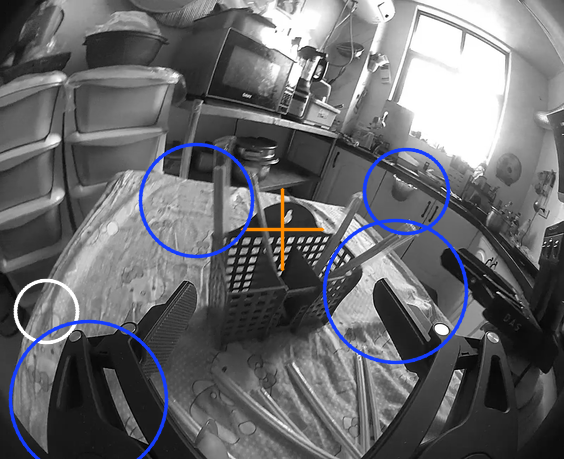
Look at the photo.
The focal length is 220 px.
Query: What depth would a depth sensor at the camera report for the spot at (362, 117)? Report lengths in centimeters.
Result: about 177.6 cm
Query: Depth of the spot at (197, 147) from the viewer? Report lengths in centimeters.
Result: about 97.0 cm
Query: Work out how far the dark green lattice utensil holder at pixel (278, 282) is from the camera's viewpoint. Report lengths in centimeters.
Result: about 21.8 cm
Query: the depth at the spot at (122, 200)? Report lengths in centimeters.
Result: about 38.6 cm
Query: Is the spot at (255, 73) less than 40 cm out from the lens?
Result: no
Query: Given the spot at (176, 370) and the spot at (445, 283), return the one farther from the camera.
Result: the spot at (445, 283)
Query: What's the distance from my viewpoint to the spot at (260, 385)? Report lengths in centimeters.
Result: about 20.0 cm
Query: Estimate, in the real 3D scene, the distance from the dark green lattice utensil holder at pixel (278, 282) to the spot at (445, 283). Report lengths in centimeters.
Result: about 167.7 cm
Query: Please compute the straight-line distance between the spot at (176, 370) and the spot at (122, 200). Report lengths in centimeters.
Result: about 37.8 cm
